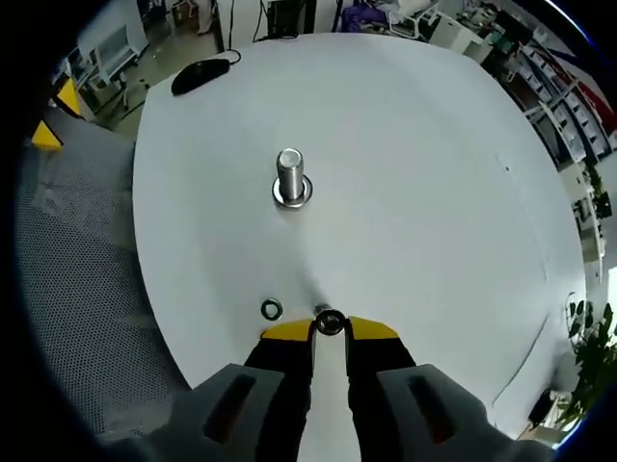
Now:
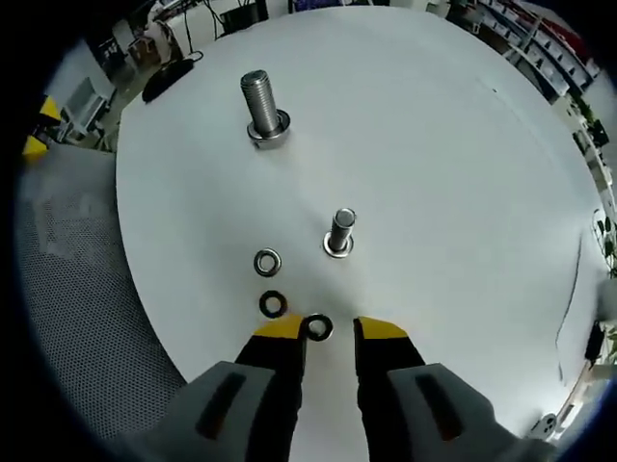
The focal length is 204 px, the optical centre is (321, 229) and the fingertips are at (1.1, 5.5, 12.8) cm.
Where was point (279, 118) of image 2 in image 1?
[303, 188]
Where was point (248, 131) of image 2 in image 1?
[272, 188]
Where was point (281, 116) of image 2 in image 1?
[305, 185]
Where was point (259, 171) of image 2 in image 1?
[276, 229]
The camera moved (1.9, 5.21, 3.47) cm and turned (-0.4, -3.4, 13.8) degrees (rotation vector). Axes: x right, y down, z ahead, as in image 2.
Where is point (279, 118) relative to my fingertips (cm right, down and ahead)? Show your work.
In image 1: (303, 188)
Lens distortion: too large to triangulate
Depth by eye: about 14.6 cm
Right of the camera: about -3.5 cm
Down from the camera: about -9.1 cm
From the fingertips = (right, down, depth) - fingertips = (-3.5, -9.1, 14.6) - (1.1, 5.5, 12.8) = (-4.6, -14.6, 1.8) cm
Is that point where the fingertips would close? no
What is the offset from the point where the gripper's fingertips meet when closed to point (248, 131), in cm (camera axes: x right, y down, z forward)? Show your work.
In image 1: (272, 188)
Lens distortion: too large to triangulate
Depth by eye: about 14.7 cm
Right of the camera: about -6.1 cm
Down from the camera: about -8.2 cm
From the fingertips = (right, down, depth) - fingertips = (-6.1, -8.2, 14.7) - (1.1, 5.5, 12.8) = (-7.2, -13.7, 1.9) cm
Is that point where the fingertips would close? no
